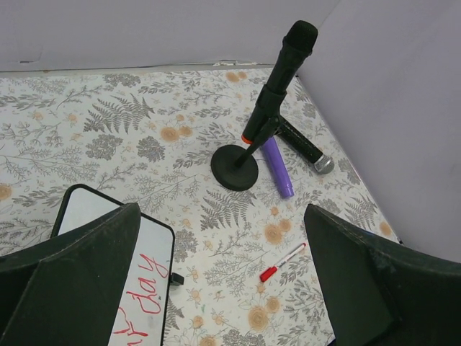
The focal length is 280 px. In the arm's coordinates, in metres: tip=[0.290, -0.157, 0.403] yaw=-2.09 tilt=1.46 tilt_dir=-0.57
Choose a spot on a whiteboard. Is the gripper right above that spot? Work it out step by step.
Whiteboard: at (140, 320)
Where the gripper would land: (132, 298)
Offset right in the picture ≈ 0.017 m
Offset up in the picture ≈ -0.026 m
Picture right, in the arm's axes = (cos(yaw), sin(yaw)) = (cos(-2.09), sin(-2.09)) = (-0.496, -0.868)
Picture up, in the arm's axes = (-sin(yaw), cos(yaw)) = (0.868, -0.496)
Move = offset right · picture right + offset up · picture up = 0.017 · (-0.496, -0.868) + (-0.026) · (0.868, -0.496) = (-0.031, -0.002) m
New position = tip + move = (0.290, -0.157) + (-0.031, -0.002) = (0.259, -0.159) m
Distance to move = √((-0.031)² + (-0.002)²) = 0.031 m
Lined up (within 0.02 m)? 0.031 ≥ 0.02, so no
